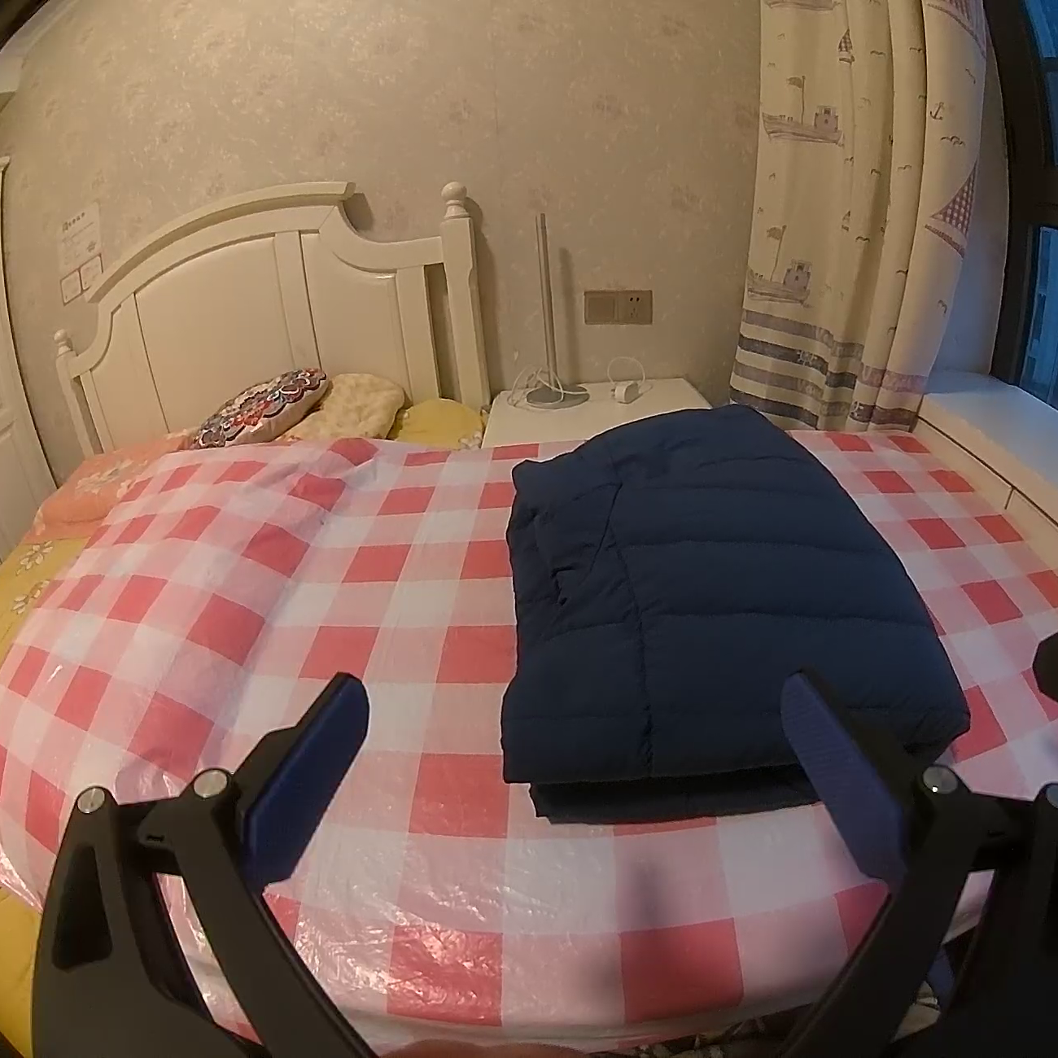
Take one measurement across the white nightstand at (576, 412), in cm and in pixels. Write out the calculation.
Real size ≈ 51.8 cm
Opposite edges: (487, 422), (703, 398)
Size in pixels = √((703 - 487)² + (422 - 398)²) = 217 px
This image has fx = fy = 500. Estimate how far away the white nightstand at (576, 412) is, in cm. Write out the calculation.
Depth = focal length × real size / size in pixels = 500 × 51.8 / 217 = 119.4 cm
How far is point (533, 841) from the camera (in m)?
0.232
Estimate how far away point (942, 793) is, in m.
0.057
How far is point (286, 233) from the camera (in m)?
0.943
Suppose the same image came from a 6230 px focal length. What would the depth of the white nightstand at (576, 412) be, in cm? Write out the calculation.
Depth = focal length × real size / size in pixels = 6230 × 51.8 / 217 = 1487.2 cm
